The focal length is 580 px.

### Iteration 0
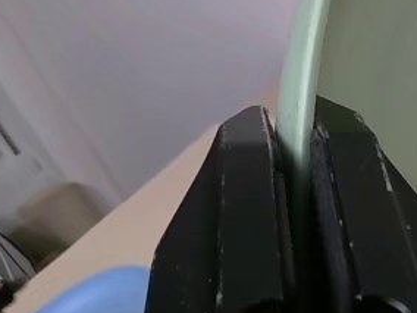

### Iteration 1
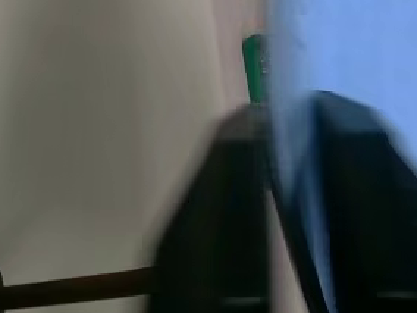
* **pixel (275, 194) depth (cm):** 8.0
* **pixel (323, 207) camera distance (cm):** 8.0
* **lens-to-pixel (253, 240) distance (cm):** 6.9
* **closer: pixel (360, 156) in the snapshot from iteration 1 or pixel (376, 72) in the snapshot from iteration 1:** pixel (360, 156) in the snapshot from iteration 1
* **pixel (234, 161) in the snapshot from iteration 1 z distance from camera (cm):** 7.7
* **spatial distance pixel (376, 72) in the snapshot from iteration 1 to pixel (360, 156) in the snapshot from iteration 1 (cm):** 3.9
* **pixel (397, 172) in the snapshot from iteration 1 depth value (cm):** 7.3
